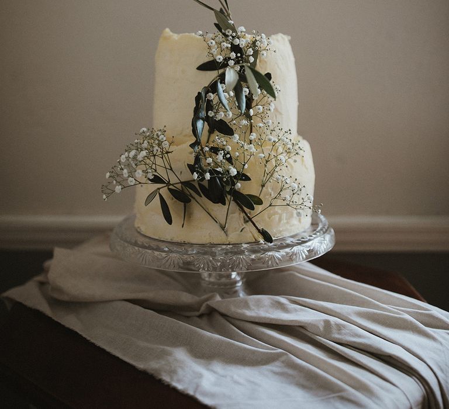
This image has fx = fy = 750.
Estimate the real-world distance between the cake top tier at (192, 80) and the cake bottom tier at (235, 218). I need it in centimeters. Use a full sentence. The distance from the cake top tier at (192, 80) to the cake bottom tier at (235, 218) is 16.4 cm.
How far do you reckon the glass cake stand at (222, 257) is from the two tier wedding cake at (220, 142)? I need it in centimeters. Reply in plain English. Straight-line distance, the glass cake stand at (222, 257) to the two tier wedding cake at (220, 142): 12.6 cm.
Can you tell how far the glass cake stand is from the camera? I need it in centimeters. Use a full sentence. In this image, the depth of the glass cake stand is roughly 81.8 cm.
